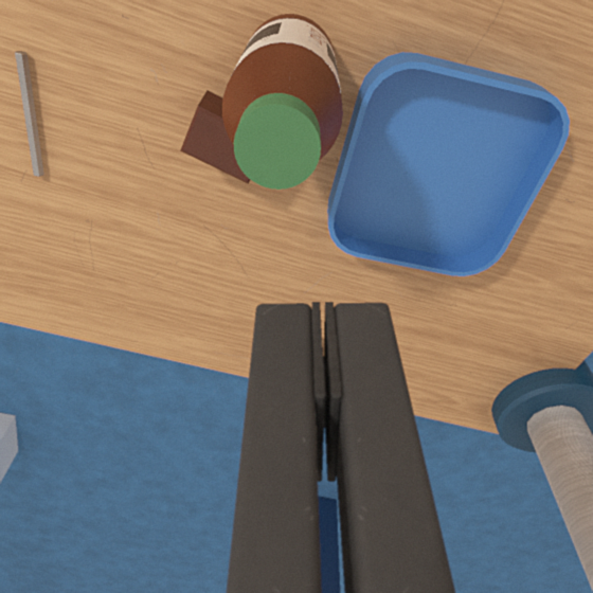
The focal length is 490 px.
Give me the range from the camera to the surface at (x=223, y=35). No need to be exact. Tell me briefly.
About 0.26 metres.
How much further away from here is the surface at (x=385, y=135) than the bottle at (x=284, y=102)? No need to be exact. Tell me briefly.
It's 0.12 metres farther away.
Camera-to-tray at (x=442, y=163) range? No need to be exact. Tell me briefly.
Estimated at 0.29 metres.
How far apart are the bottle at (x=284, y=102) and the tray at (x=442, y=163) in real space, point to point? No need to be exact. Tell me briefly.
The distance is about 0.16 metres.
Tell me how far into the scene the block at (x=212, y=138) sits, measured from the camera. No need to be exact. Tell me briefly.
Depth: 0.26 metres.
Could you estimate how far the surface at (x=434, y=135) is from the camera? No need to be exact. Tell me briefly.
I'd estimate 0.28 metres.
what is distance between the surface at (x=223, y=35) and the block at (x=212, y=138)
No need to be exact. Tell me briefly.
Estimated: 0.05 metres.
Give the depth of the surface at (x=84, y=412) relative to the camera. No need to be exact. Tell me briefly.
That's 1.55 metres.
